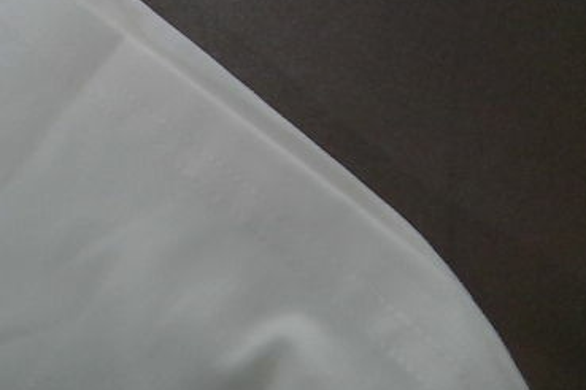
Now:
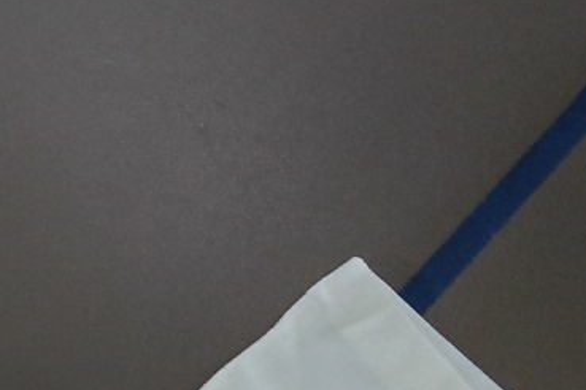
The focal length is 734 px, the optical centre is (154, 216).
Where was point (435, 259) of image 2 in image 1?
out of view
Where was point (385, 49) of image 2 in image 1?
out of view
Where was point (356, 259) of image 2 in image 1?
out of view
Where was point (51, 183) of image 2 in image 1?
out of view
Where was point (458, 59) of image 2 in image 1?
out of view
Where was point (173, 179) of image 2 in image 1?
out of view
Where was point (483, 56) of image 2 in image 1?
out of view
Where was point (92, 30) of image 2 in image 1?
out of view
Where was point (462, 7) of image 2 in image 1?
out of view
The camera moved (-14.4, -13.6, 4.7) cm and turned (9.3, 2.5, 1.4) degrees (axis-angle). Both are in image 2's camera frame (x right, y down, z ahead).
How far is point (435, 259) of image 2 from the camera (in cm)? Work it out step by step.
Match in image 1: out of view, so can't triangulate
Depth ≈ 23.0 cm
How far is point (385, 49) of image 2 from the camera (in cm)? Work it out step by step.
Match in image 1: out of view, so can't triangulate
Depth ≈ 26.7 cm
